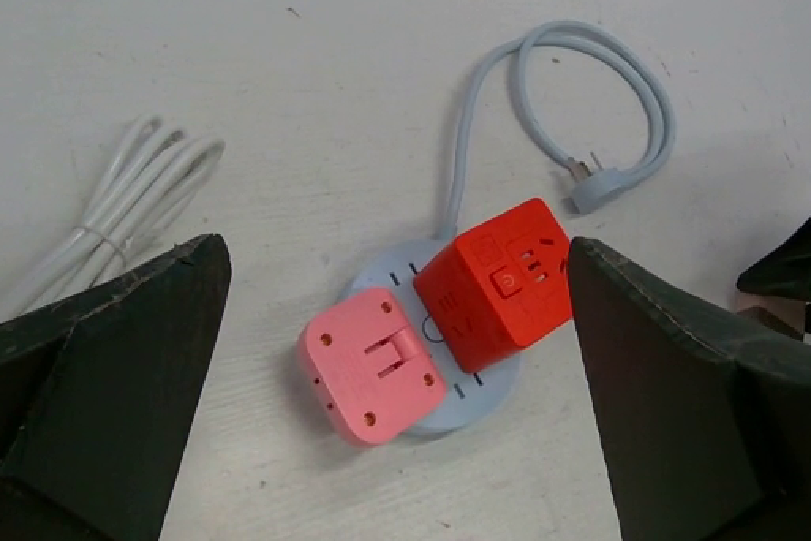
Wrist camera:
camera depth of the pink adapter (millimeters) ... 286
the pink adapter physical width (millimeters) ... 56
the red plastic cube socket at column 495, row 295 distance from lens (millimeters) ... 281
